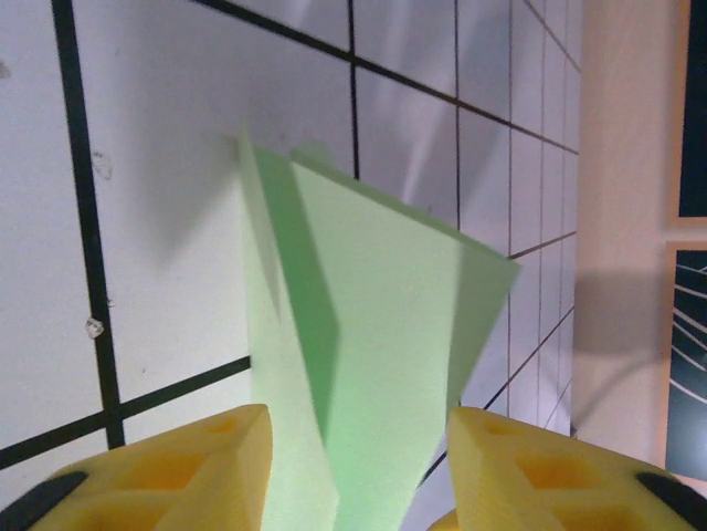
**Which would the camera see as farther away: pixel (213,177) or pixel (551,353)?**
pixel (551,353)

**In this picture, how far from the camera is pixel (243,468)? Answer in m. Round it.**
0.07 m

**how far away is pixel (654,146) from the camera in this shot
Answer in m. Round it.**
0.56 m

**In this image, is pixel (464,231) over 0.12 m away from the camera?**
yes

